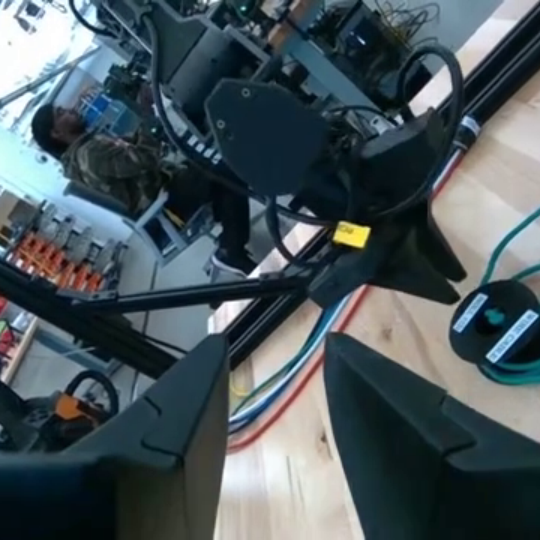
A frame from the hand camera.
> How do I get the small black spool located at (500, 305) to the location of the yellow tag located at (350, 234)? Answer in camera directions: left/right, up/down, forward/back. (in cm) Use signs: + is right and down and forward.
[-11.5, -4.9, -2.7]
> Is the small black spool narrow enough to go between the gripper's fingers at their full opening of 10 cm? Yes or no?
yes
